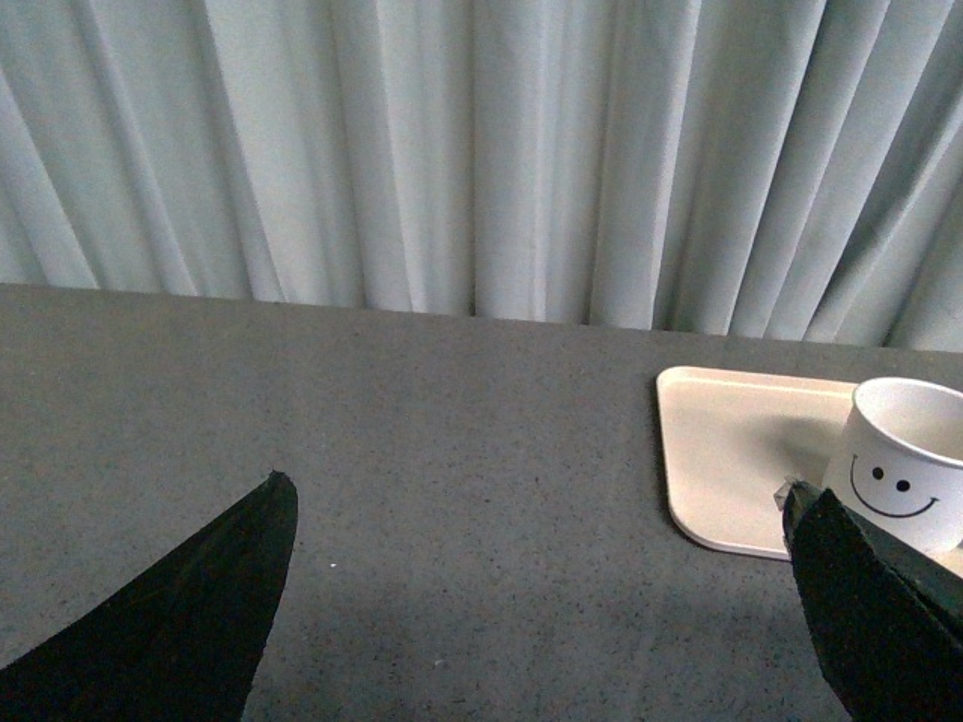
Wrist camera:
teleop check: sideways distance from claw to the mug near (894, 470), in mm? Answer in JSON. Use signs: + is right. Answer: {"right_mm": 237}
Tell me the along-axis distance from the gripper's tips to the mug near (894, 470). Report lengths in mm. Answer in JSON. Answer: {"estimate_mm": 199}
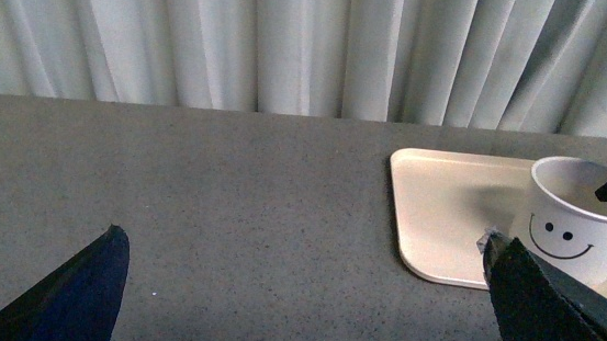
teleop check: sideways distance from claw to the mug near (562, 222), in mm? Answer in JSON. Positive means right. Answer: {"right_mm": 236}
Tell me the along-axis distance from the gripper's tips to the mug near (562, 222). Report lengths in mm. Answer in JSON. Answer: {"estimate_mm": 200}
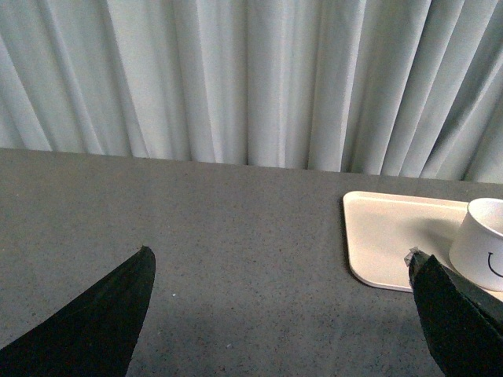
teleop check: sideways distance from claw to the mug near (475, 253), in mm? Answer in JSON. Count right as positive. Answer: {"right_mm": 252}
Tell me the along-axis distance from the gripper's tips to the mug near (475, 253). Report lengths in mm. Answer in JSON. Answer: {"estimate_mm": 199}
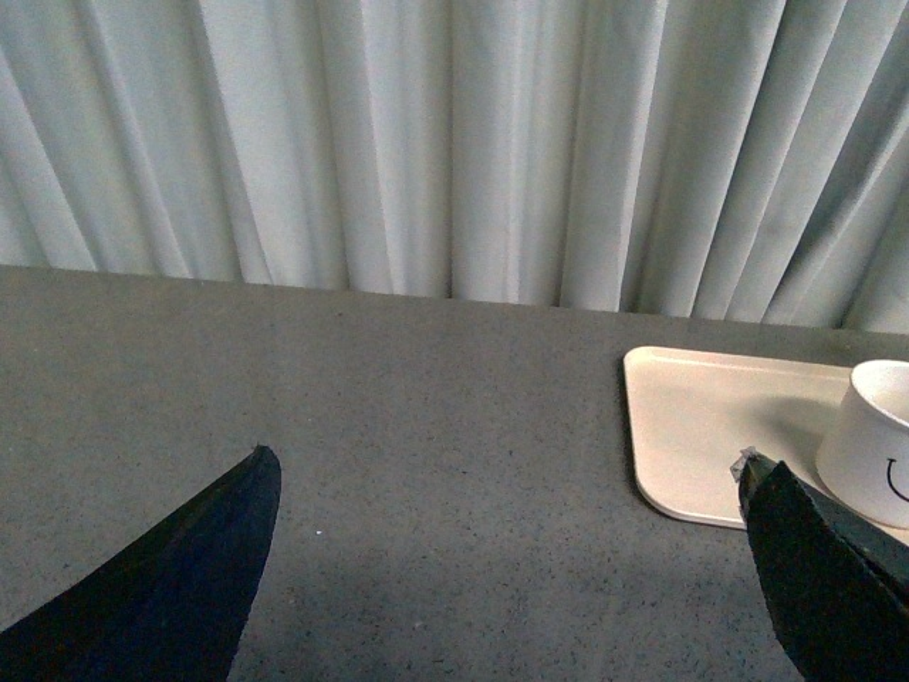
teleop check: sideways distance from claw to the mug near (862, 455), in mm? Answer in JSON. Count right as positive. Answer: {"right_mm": 258}
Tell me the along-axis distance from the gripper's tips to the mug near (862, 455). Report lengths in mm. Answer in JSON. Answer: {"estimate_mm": 205}
